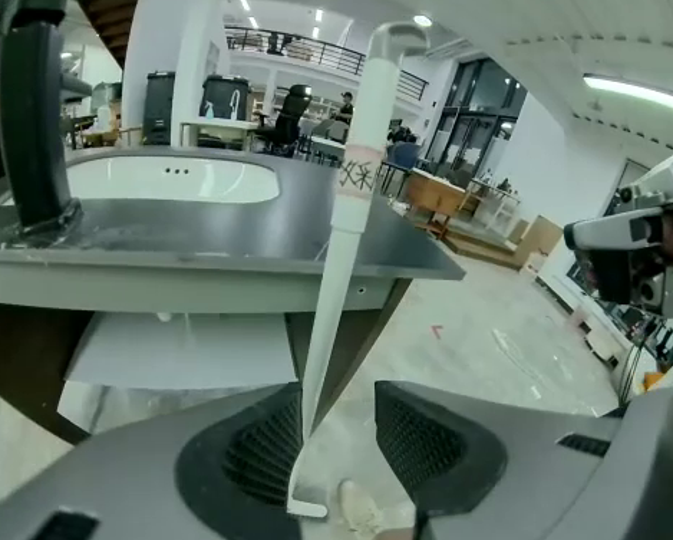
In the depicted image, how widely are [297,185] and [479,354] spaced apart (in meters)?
1.506

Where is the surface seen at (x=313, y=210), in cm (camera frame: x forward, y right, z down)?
(23.9, -2.6, -6.7)

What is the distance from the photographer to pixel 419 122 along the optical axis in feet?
19.456

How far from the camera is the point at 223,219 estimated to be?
0.172 m

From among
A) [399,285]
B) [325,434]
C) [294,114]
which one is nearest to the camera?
[399,285]

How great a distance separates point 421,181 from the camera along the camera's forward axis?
8.160ft

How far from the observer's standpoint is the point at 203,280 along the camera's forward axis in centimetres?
14.7

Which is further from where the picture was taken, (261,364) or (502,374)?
(502,374)

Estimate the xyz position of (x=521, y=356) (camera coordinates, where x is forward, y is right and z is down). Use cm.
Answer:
(128.7, 141.7, 65.2)

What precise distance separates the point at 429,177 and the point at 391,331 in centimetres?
206.3

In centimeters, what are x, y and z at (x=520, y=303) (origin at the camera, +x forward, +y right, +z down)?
(203.0, 210.2, 36.8)

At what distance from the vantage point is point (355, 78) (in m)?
5.176

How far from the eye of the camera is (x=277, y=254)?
14.9 centimetres

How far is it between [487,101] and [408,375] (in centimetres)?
718.6

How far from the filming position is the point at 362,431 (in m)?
0.706

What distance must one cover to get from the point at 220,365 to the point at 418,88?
26.873 feet

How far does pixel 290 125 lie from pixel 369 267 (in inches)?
118.57

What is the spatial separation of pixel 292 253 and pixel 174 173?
0.438 metres

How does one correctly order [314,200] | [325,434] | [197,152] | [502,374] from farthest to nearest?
1. [502,374]
2. [325,434]
3. [197,152]
4. [314,200]

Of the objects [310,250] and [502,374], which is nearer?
[310,250]

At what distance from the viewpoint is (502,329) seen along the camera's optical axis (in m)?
1.513

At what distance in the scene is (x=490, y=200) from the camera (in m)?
3.840
